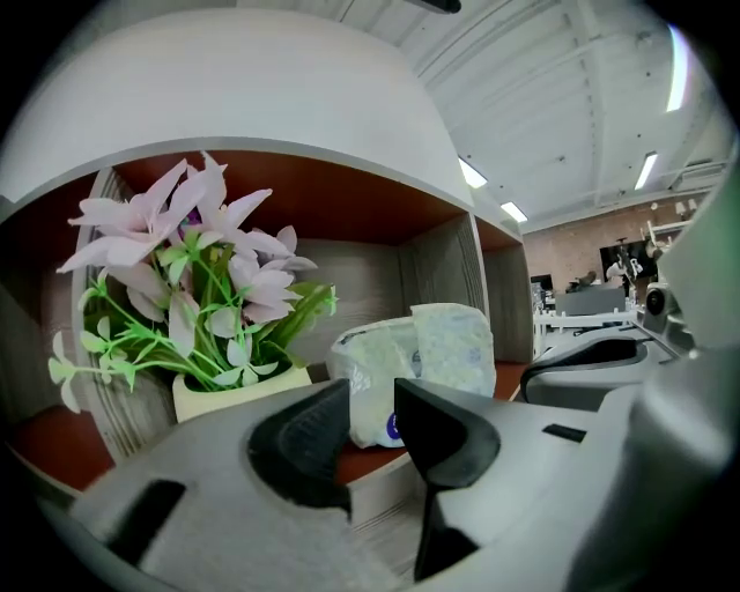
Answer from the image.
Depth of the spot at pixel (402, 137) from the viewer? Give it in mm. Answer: 336 millimeters or so.
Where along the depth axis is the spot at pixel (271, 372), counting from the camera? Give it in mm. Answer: I'd say 90 millimeters.
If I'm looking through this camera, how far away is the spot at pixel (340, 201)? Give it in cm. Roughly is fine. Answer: 14 centimeters.
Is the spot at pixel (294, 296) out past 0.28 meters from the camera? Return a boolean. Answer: false
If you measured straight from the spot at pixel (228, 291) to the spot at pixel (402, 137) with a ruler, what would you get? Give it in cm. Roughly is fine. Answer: Roughly 49 centimeters in a straight line.
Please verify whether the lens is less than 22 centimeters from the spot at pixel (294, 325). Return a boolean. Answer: true
